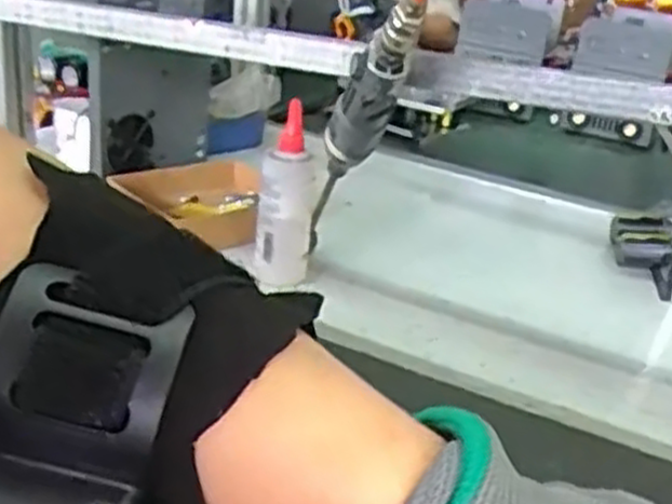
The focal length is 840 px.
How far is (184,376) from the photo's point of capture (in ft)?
0.551

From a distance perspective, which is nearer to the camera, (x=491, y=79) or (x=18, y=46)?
(x=491, y=79)

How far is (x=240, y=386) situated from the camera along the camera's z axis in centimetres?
16.9

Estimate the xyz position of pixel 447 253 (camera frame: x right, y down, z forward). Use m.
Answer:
(0.130, 0.001, 0.977)

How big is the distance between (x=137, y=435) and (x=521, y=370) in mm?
617

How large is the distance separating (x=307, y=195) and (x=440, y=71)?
0.231m

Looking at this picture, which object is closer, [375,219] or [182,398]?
[182,398]

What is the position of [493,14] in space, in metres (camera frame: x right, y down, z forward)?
(0.258, -0.391, 1.372)

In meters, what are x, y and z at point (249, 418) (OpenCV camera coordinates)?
(-0.017, 0.033, 0.168)

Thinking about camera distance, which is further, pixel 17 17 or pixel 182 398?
pixel 17 17

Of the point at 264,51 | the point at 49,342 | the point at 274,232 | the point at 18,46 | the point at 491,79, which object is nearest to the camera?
the point at 49,342

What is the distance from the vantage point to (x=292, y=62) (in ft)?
2.192

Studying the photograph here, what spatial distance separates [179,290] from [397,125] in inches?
43.63

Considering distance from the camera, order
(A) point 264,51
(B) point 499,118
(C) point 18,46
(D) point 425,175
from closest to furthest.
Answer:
(A) point 264,51 → (C) point 18,46 → (D) point 425,175 → (B) point 499,118

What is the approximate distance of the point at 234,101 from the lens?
1175 mm

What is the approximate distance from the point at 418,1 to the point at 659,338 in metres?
0.515

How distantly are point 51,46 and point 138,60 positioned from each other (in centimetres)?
15.8

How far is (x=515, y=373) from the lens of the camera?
2.418 feet

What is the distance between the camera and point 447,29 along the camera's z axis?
1.723 metres

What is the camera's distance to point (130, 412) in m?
0.165

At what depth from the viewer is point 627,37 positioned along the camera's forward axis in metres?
1.374

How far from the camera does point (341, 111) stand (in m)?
0.616

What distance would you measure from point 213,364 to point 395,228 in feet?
2.770
